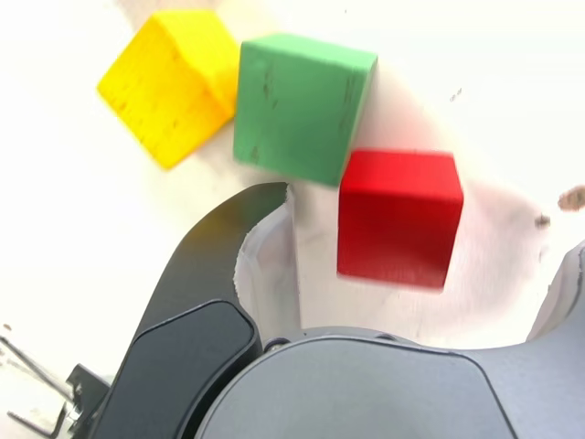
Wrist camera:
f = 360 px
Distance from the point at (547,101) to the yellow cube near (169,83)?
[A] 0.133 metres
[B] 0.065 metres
[A]

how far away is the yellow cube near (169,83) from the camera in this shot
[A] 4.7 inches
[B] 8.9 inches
[A]

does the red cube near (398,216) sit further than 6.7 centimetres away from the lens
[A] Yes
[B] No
[A]

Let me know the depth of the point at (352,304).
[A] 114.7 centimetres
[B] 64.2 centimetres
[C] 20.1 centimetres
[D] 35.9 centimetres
[C]

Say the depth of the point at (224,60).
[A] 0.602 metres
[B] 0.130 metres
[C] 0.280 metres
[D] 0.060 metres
[B]

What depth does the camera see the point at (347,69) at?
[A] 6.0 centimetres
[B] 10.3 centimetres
[B]

